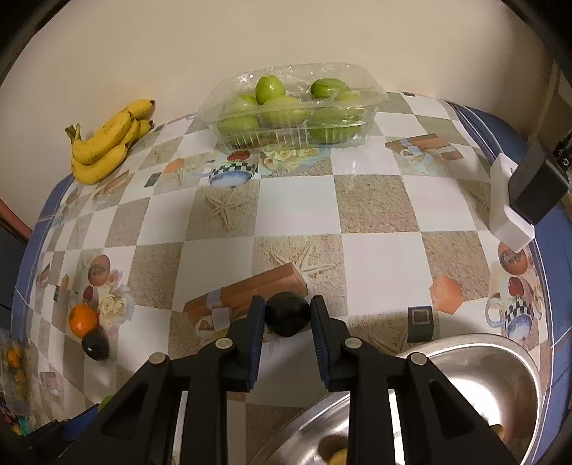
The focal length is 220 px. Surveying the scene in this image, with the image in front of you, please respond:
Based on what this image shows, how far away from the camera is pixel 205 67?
0.787 feet

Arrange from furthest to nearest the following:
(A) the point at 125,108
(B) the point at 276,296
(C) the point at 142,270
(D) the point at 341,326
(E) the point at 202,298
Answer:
1. (A) the point at 125,108
2. (C) the point at 142,270
3. (E) the point at 202,298
4. (B) the point at 276,296
5. (D) the point at 341,326

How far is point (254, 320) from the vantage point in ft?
0.309

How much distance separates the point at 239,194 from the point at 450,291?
0.193m

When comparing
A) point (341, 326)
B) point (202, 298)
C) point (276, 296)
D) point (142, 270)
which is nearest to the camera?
point (341, 326)

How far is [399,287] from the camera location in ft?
0.442

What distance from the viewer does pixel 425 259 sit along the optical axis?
14.0 cm

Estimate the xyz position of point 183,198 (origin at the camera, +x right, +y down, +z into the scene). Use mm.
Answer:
(-103, -49, 204)

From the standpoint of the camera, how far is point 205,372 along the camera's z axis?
0.061 metres

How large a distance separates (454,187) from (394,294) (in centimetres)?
13.3

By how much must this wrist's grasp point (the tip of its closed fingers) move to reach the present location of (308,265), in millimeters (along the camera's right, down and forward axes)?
(15, -23, 23)

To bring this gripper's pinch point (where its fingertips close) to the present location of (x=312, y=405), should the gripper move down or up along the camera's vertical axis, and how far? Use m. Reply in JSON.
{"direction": "down", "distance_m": 0.042}

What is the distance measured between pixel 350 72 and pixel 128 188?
0.333m

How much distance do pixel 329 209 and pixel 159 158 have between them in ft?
0.810

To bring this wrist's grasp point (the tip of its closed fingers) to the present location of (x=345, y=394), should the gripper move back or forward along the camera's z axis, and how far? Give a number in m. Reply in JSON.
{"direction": "back", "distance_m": 0.043}

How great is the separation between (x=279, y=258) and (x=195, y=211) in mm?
96

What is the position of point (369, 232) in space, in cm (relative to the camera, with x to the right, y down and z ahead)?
(6.4, -1.0, 15.7)

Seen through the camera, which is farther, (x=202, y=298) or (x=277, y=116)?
(x=277, y=116)

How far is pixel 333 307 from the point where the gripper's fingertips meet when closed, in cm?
3.1

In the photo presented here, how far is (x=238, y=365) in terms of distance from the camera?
69mm

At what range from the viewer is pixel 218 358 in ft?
0.224

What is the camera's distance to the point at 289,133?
0.198 m

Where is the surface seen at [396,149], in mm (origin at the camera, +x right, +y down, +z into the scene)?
(117, -101, 193)

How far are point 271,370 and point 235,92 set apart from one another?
0.299m

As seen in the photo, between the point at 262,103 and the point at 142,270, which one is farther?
the point at 262,103

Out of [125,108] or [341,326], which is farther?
[125,108]

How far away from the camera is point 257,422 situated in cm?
10.8
